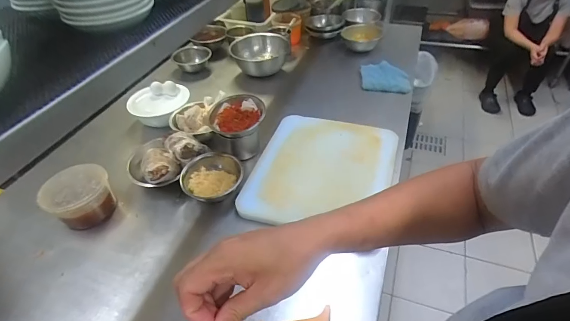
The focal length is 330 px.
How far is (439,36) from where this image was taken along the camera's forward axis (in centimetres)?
236.6

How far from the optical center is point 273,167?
860mm

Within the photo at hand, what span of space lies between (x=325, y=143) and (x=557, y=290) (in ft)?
2.274

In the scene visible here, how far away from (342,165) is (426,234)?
0.502 m

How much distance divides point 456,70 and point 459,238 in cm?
254.1

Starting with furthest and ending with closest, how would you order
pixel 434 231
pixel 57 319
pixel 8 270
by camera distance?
pixel 8 270, pixel 57 319, pixel 434 231

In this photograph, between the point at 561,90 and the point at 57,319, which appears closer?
the point at 57,319

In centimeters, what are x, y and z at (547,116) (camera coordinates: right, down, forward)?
(174.4, -29.0, 219.5)

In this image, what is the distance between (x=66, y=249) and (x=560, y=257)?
0.861 m

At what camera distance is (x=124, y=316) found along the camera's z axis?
2.076 feet

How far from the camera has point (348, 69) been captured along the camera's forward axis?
127.0 cm

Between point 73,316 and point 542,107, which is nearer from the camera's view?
point 73,316

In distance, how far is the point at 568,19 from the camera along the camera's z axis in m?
1.853

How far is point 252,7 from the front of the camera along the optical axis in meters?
1.479

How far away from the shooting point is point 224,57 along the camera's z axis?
1471mm

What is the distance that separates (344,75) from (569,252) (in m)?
1.119

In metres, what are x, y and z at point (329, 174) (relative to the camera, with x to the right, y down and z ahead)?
(0.120, 0.038, 0.887)

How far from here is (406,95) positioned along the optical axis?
1.075m

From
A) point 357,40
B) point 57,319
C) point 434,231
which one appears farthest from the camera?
point 357,40

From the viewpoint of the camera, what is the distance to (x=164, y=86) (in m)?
1.074

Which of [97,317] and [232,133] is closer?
[97,317]

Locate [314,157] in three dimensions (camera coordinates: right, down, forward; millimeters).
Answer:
(81, -9, 893)

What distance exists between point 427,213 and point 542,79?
92.48 inches
